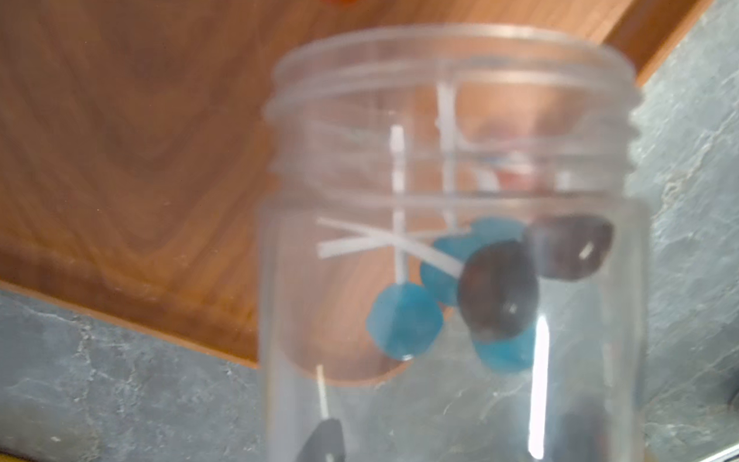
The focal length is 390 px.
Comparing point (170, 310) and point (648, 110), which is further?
point (170, 310)

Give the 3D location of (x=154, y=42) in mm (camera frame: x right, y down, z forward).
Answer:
(-54, -46, 112)

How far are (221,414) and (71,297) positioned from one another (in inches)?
3.59

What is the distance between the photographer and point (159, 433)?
0.243 metres

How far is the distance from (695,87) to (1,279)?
0.799ft

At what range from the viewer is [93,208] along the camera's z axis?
0.488 feet

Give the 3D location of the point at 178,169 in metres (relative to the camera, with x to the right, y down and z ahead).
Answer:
(-0.058, -0.018, 0.135)

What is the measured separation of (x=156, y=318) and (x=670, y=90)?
0.201 meters

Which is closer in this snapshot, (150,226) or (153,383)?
(150,226)

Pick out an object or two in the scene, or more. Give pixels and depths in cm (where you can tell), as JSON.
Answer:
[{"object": "tray", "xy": [54, 54], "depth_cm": 11.9}, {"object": "jar", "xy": [420, 420]}]

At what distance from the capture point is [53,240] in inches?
6.30

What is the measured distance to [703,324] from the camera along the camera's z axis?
0.489 feet

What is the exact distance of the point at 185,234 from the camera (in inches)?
5.92

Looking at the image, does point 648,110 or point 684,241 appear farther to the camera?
point 684,241

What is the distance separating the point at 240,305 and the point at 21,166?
7.7cm

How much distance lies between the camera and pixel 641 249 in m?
0.124

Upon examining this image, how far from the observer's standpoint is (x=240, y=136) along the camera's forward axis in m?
0.125

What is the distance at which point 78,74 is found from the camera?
0.397 ft
